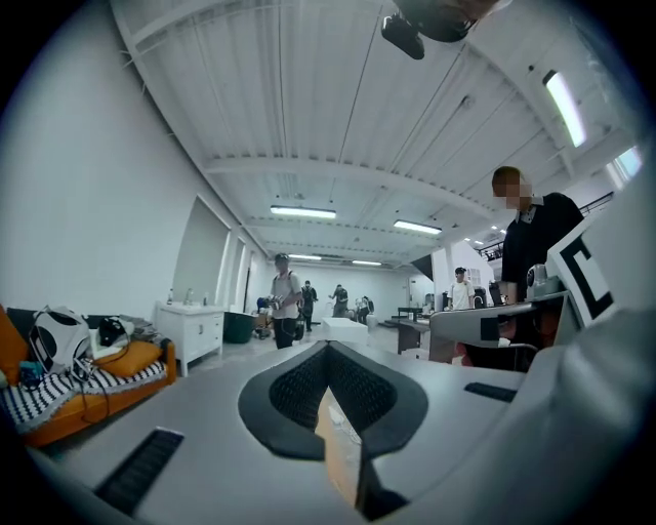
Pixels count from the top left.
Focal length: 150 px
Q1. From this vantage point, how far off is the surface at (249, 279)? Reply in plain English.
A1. The surface at (249, 279) lies at roughly 15.6 ft from the camera.

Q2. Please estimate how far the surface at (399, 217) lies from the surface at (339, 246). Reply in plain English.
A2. The estimated distance from the surface at (339, 246) to the surface at (399, 217) is 7.7 ft.

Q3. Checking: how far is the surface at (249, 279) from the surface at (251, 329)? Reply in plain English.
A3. The distance from the surface at (249, 279) to the surface at (251, 329) is 6.7 ft.

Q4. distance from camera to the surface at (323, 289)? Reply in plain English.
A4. Looking through the camera, the surface at (323, 289) is about 17.8 ft away.

